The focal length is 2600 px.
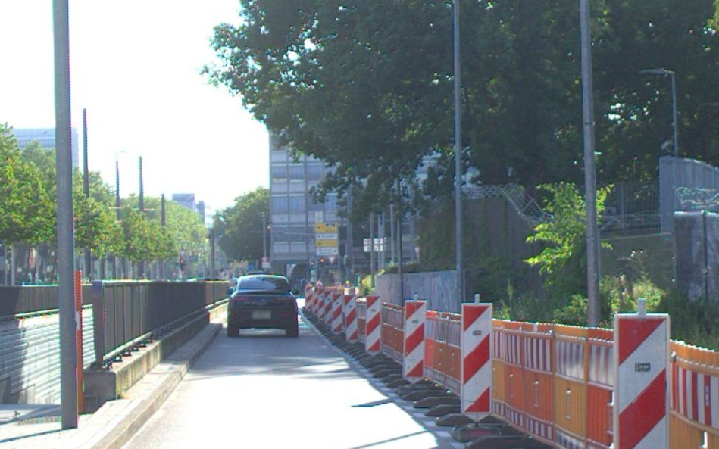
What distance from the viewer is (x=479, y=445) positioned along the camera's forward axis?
24.1m

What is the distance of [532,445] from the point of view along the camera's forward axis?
74.3ft

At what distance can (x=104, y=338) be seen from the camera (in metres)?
28.5

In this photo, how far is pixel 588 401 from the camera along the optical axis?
1990 cm

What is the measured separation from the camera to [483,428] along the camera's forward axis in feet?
88.6

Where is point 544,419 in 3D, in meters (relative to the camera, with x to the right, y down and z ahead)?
(1.65, 1.73, 23.15)

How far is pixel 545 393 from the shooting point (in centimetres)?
2299

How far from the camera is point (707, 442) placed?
13614 mm

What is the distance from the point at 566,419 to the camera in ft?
70.1

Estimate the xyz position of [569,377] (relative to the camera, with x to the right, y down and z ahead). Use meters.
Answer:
(1.69, 1.22, 20.89)

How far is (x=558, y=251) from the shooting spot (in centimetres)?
6163
